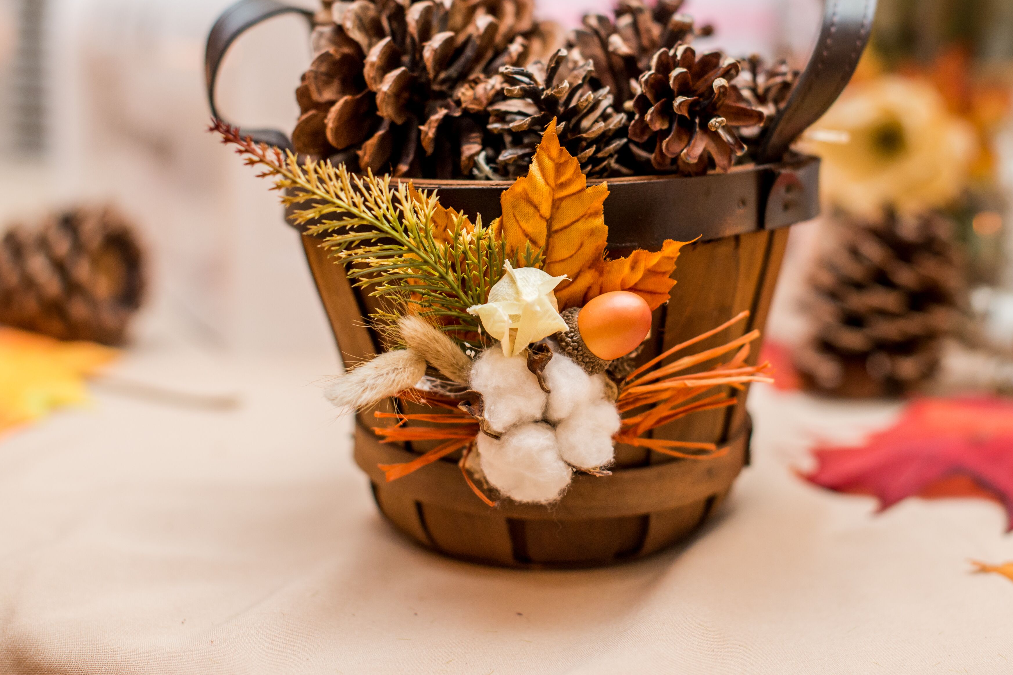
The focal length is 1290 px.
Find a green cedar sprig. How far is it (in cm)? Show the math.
Position in the image: (387, 234)
Opposite edges: (212, 127), (486, 296)
Size in pixels = sqrt((486 - 212)**2 + (296 - 127)**2) = 322 px
Real size ~ 9.5 cm
Depth = focal length * real size / size in pixels = 1290 * 9.5 / 322 = 38.1 cm
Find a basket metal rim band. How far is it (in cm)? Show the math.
Position in the image: (673, 201)
Opposite edges: (289, 213), (815, 201)
Size in pixels = sqrt((815 - 289)**2 + (213 - 201)**2) = 526 px
Real size ~ 16.2 cm
Depth = focal length * real size / size in pixels = 1290 * 16.2 / 526 = 39.7 cm
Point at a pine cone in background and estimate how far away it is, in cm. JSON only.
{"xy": [411, 57], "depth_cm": 42.4}
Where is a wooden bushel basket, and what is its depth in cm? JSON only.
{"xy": [692, 309], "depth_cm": 41.0}
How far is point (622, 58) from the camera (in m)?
0.43
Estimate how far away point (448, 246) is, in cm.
38.0
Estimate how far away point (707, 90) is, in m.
0.40
